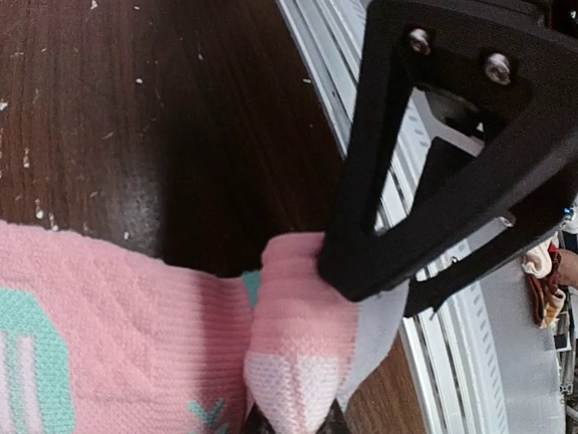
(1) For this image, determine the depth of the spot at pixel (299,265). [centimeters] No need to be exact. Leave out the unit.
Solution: 9
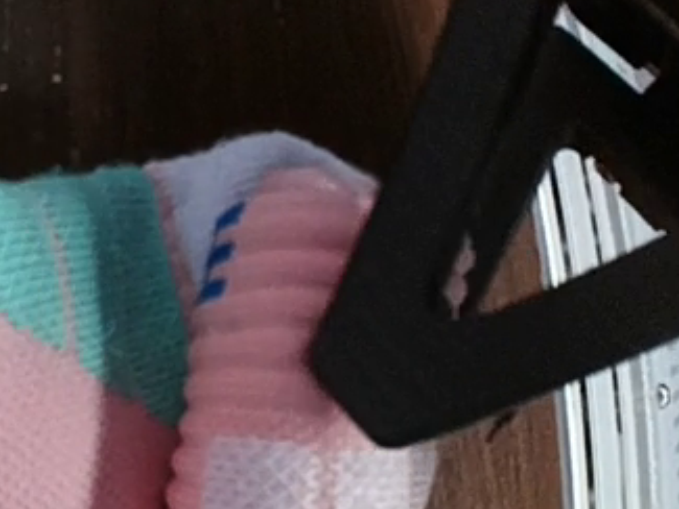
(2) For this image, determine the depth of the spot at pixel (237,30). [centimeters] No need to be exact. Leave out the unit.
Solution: 13
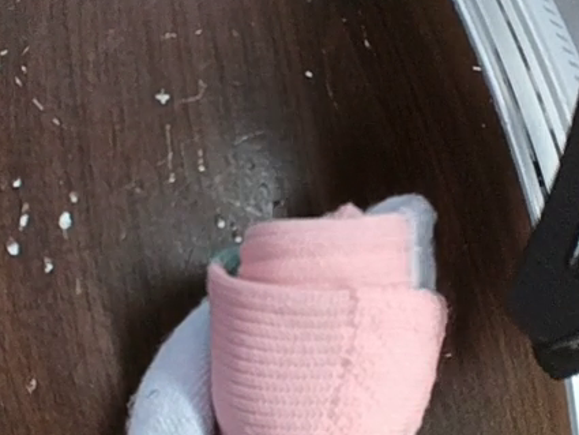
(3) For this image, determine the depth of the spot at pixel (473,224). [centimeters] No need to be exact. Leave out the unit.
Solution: 17
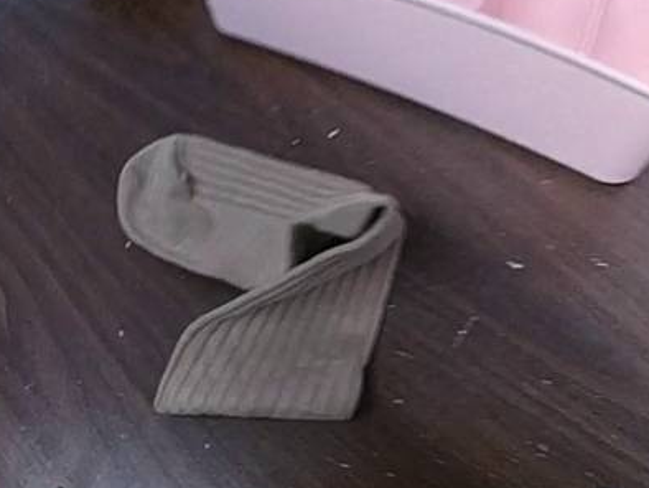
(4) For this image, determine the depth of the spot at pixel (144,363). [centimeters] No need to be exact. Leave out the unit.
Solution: 25
